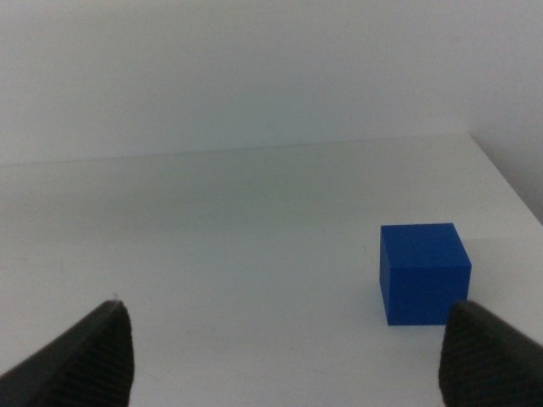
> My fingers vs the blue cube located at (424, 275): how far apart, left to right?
right by 9.9 centimeters
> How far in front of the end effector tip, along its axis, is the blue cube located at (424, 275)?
19.2 centimeters
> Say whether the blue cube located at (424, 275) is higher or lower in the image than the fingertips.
higher
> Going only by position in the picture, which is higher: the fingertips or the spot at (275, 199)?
the spot at (275, 199)
